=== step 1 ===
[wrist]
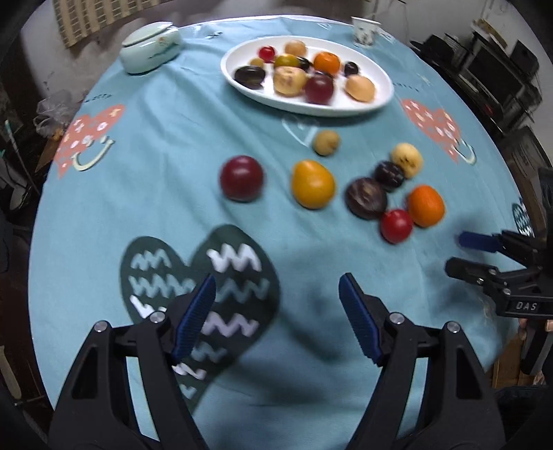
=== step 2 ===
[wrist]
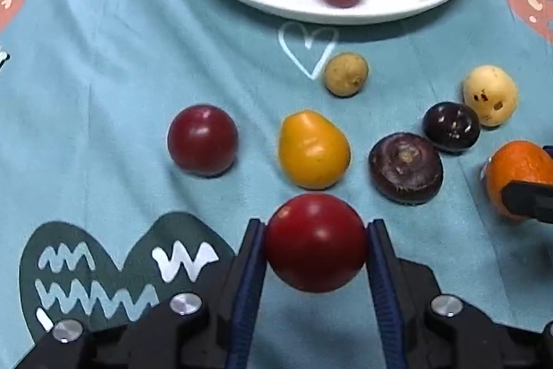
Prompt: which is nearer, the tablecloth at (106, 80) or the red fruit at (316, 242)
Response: The red fruit.

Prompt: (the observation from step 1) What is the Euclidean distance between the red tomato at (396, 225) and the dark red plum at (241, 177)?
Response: 5.3 in.

